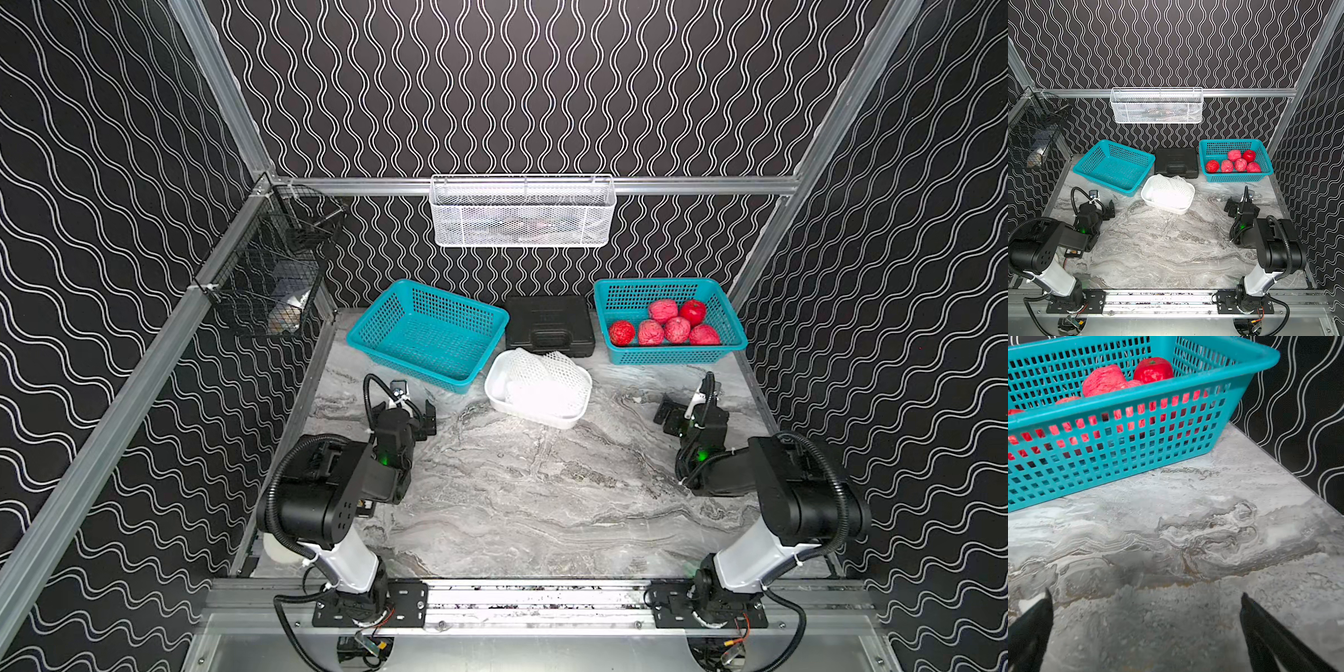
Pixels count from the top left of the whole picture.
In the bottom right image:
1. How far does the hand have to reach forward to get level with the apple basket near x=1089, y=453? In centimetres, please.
12.9 centimetres
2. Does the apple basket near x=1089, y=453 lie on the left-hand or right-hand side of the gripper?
left
